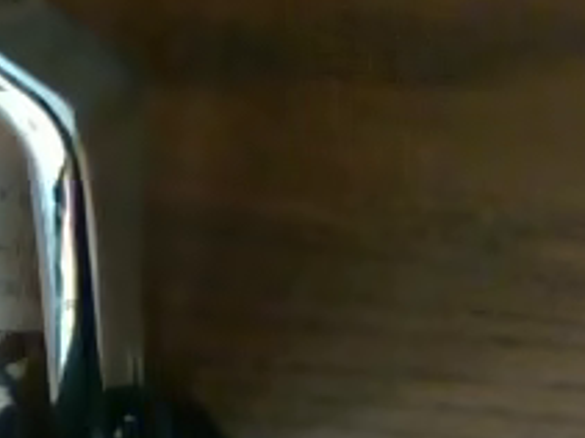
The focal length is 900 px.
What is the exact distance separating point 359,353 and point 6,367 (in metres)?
0.036

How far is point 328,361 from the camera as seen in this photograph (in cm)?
9.7

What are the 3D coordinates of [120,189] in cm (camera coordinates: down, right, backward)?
(-0.3, -1.6, -8.3)

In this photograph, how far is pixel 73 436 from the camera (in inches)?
3.42

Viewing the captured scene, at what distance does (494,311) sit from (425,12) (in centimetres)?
3.2

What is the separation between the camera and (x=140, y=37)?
0.259 feet

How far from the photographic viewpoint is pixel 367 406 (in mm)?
100

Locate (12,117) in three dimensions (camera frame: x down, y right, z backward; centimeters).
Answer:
(-0.9, -2.5, -7.7)

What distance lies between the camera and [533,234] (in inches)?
3.72

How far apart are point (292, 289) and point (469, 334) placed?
0.062 feet

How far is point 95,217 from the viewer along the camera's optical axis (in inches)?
3.24

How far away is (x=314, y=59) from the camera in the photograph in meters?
0.083

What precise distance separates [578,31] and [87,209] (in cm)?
4.7

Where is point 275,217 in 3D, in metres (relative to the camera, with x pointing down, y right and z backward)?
(0.000, -0.002, -0.089)

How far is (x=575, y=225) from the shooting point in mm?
95

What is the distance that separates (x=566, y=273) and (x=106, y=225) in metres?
0.046

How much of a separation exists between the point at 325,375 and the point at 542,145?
0.031 metres

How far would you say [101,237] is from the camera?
84mm
